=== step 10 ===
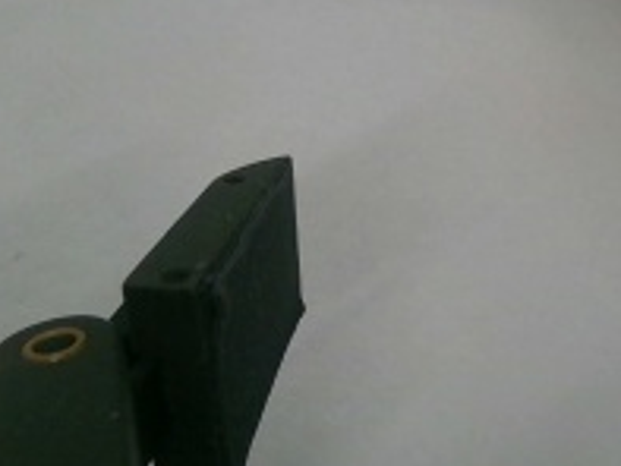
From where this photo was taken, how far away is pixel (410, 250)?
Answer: ~17.2 cm
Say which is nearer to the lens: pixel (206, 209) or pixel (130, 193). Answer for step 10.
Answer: pixel (206, 209)
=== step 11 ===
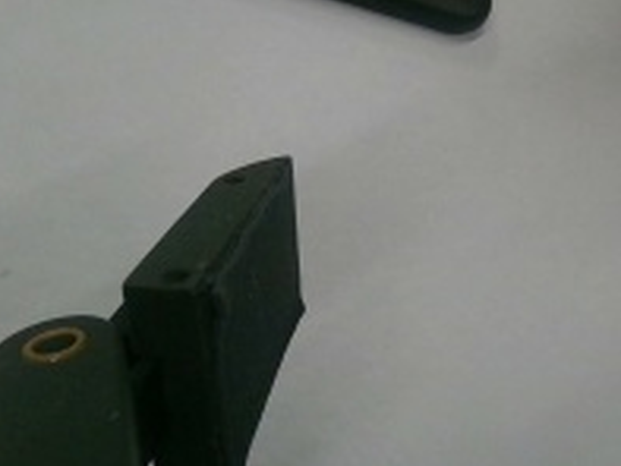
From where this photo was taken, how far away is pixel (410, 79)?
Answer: ~19.8 cm
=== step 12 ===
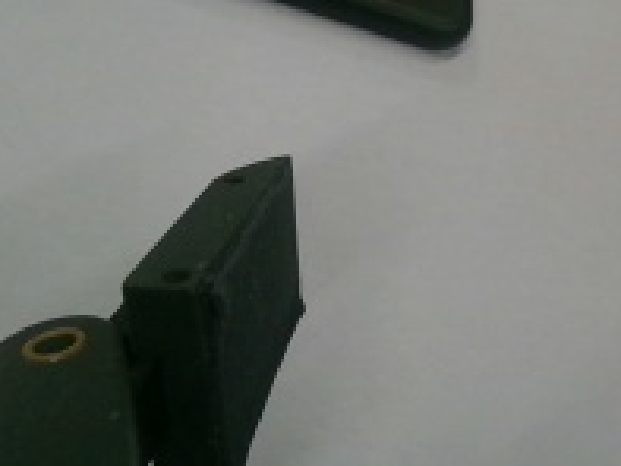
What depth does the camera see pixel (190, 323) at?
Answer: ~7.1 cm
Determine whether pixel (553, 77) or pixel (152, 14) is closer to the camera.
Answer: pixel (152, 14)
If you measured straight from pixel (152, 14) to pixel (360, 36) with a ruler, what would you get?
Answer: ~5.8 cm
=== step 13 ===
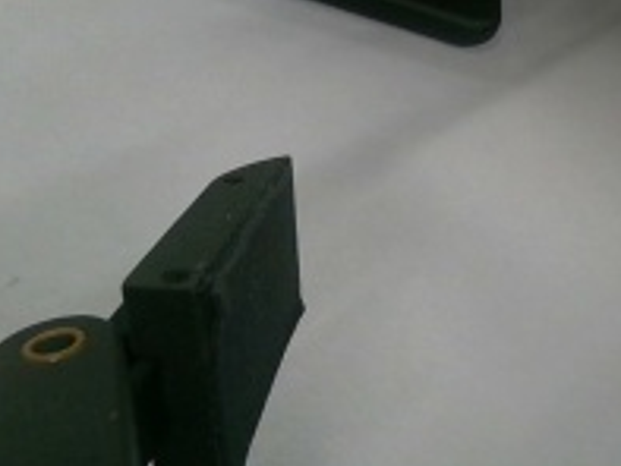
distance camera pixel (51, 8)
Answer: ~17.9 cm
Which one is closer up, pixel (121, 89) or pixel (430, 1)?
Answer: pixel (121, 89)
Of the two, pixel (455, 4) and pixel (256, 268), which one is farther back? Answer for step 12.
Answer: pixel (455, 4)
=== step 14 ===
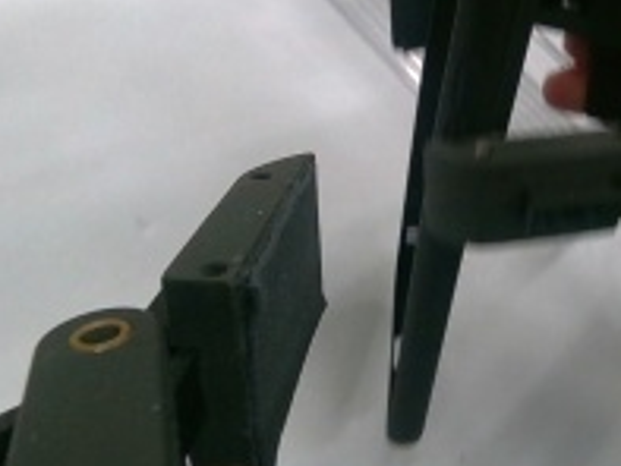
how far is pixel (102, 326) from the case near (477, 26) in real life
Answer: ~8.9 cm
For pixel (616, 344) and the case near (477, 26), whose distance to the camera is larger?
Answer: pixel (616, 344)
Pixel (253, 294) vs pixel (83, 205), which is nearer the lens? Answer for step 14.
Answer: pixel (253, 294)
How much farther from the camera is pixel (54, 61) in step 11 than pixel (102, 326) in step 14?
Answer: 9.7 cm
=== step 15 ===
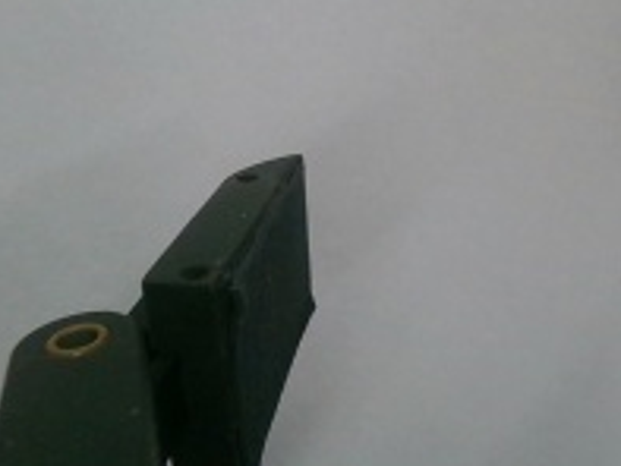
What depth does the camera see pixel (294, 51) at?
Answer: ~18.6 cm
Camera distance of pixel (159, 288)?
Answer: ~7.3 cm
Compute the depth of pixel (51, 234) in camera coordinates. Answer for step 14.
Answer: ~23.2 cm
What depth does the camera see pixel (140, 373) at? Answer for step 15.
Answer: ~6.7 cm
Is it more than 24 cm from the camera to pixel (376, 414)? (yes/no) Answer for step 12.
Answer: no
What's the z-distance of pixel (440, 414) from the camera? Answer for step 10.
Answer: ~15.8 cm
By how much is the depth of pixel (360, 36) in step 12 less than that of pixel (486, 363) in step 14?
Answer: 6.8 cm
